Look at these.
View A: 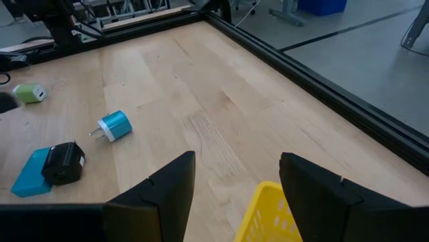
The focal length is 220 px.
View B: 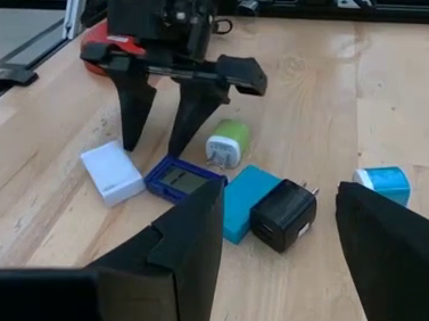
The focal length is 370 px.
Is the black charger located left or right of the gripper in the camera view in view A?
Left
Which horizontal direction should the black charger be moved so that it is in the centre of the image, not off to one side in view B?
Left
